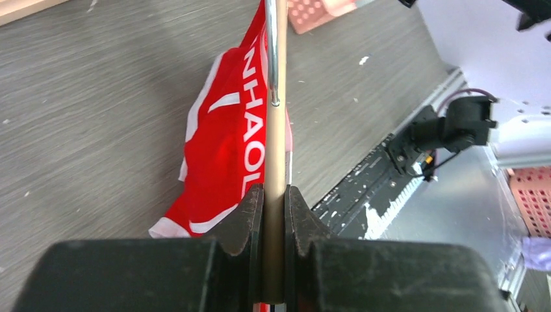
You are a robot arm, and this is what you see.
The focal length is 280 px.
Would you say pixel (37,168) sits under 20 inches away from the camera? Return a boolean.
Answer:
True
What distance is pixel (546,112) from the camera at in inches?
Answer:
16.7 inches.
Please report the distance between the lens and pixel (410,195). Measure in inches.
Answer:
22.5 inches.
